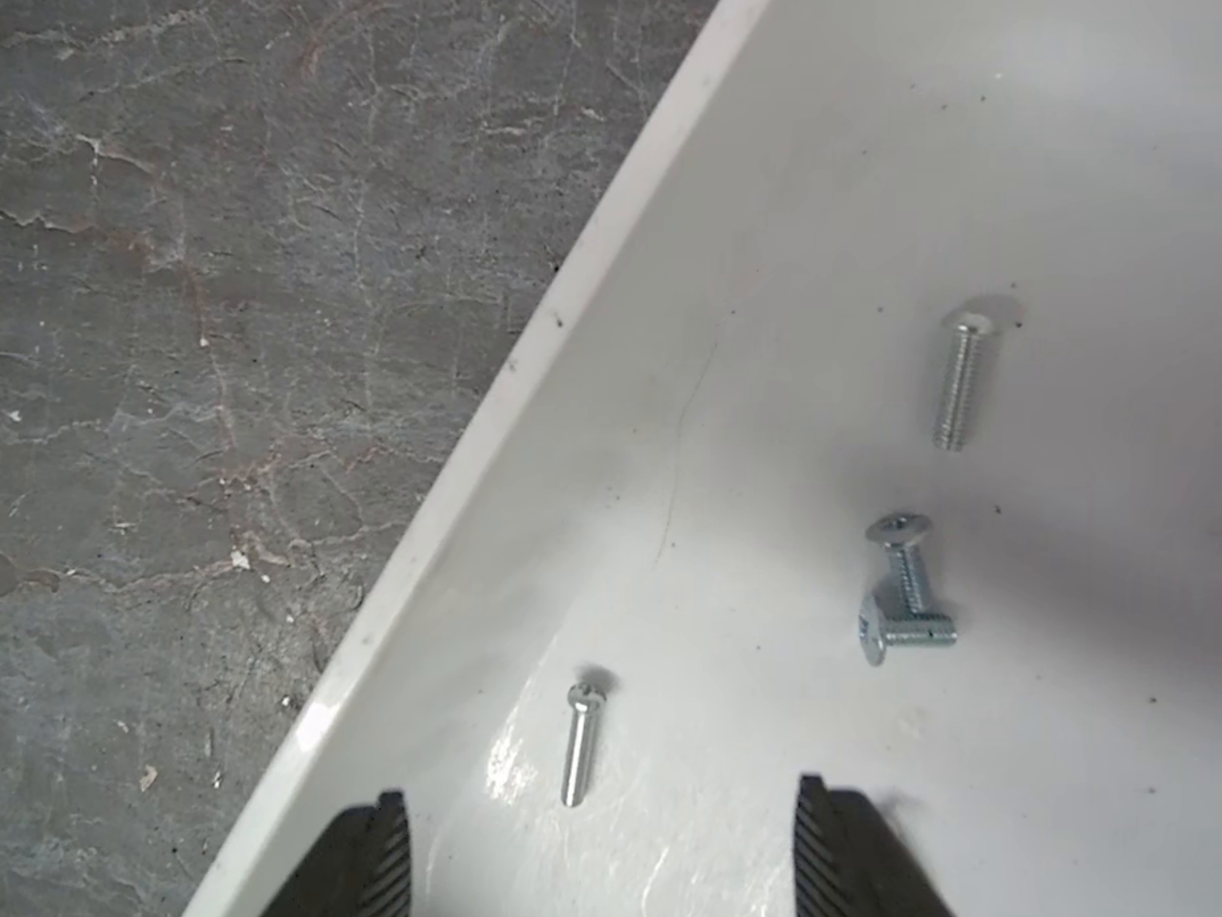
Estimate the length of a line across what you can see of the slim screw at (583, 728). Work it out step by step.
Physical size ≈ 2.3 cm
Endpoints: (580, 800), (586, 682)
Apparent size = √((586 - 580)² + (800 - 682)²) = 118 px
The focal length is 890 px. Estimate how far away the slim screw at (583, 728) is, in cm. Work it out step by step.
Distance = focal length · physical size / apparent size = 890 · 2.3 / 118 = 17.3 cm
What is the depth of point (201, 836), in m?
0.206
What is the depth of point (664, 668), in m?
0.177
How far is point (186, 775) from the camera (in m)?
0.207
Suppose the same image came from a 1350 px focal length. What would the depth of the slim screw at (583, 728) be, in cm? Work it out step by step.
Distance = focal length · physical size / apparent size = 1350 · 2.3 / 118 = 26.3 cm
